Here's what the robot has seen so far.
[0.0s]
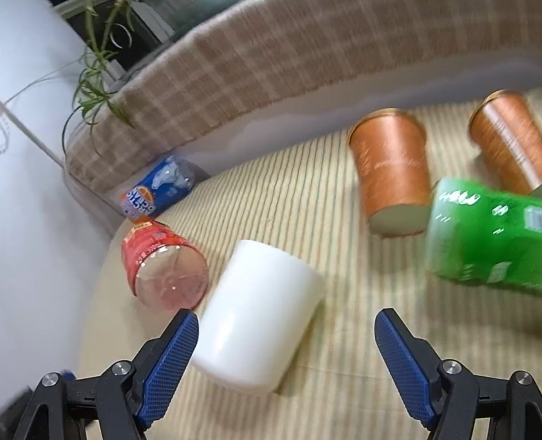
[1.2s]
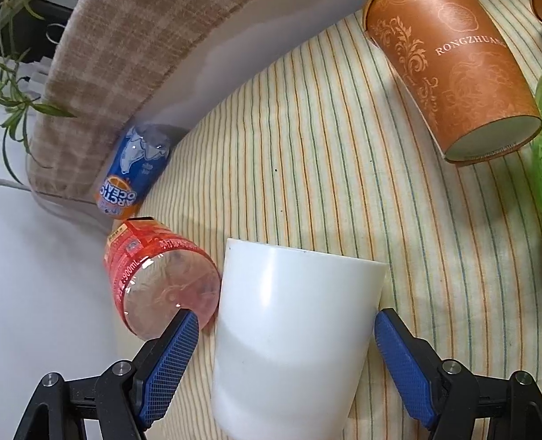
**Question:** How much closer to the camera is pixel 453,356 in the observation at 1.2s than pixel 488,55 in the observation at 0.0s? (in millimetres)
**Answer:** 102

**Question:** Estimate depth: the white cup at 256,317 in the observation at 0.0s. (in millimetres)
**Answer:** 157

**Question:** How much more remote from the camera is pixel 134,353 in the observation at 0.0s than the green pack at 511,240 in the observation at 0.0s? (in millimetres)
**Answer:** 176

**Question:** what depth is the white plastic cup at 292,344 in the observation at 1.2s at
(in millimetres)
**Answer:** 86

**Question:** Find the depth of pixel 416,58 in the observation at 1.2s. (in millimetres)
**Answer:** 86

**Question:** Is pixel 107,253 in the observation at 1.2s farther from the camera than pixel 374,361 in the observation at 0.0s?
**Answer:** yep

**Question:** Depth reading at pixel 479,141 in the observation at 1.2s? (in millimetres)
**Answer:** 82

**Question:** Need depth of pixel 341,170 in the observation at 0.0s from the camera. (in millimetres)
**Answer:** 281

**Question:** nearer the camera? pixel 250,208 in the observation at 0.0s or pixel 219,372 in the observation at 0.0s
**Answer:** pixel 219,372 in the observation at 0.0s

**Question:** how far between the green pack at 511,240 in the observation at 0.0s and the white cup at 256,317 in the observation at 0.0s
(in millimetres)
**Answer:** 156

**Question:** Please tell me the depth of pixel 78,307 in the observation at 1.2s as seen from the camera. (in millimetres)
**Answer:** 390

